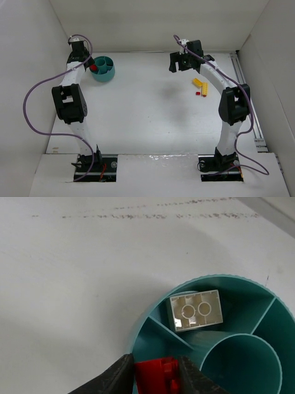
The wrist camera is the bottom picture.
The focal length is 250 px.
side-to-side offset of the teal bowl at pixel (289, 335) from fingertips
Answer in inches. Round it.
Should be 5 inches right.
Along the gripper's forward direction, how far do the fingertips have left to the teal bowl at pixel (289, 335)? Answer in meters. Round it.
About 0.05 meters.
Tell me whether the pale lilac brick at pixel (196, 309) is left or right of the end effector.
Right, no doubt.
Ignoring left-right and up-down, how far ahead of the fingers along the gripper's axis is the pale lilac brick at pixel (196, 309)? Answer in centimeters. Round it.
It's 8 centimeters.
